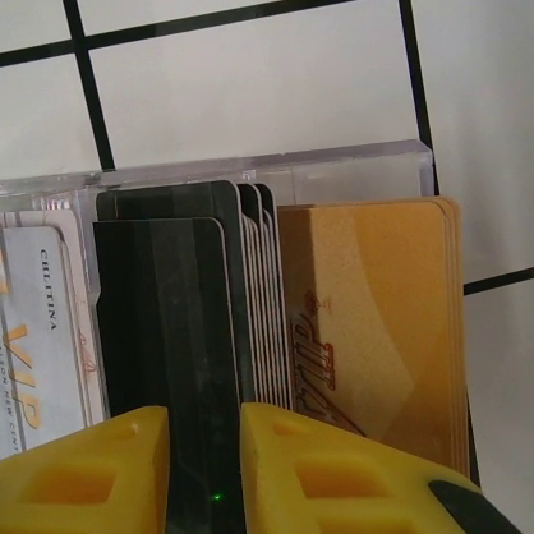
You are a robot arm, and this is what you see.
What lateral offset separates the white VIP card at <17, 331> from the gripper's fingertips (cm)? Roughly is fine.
4 centimetres left
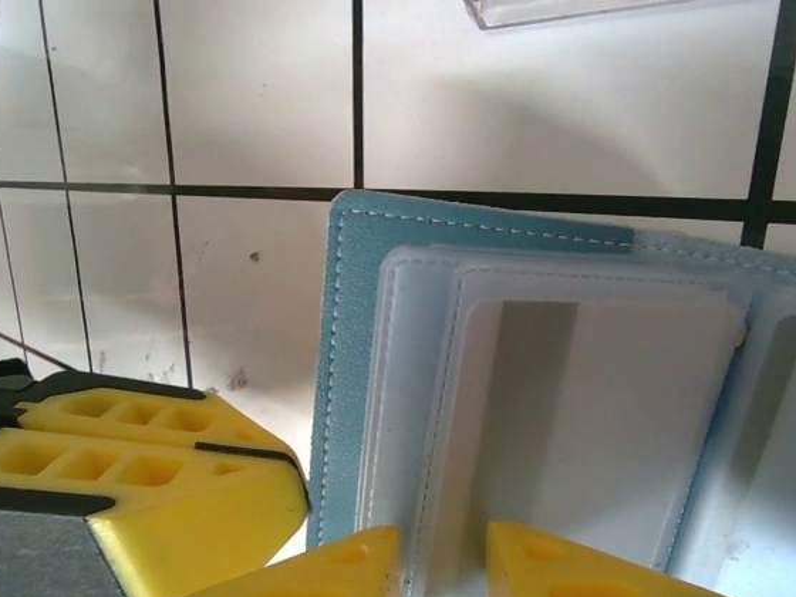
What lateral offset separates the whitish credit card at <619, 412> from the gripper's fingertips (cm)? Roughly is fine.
3 centimetres right
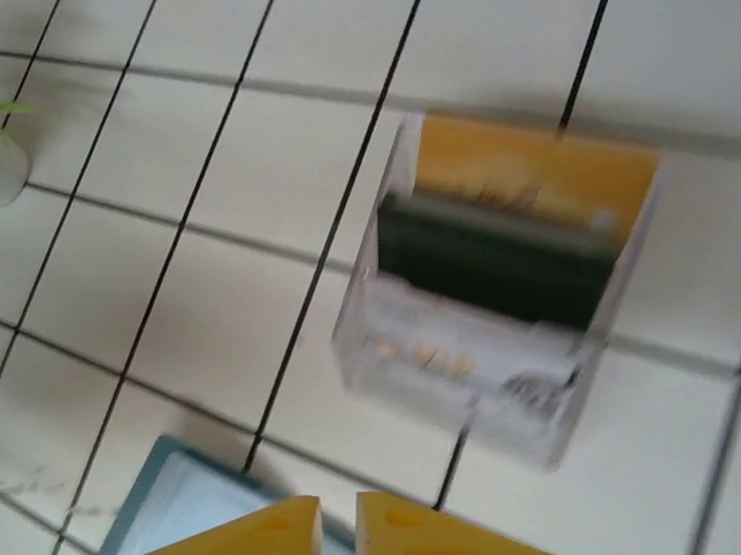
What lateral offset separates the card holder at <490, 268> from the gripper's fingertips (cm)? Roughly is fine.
6 centimetres right
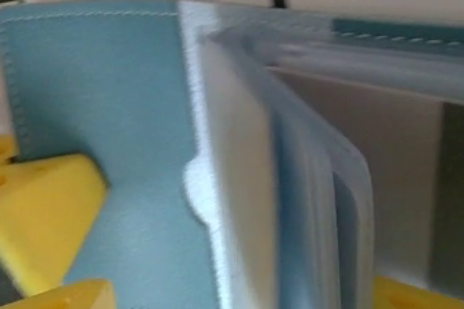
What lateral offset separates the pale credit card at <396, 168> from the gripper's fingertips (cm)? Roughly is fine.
3 centimetres right
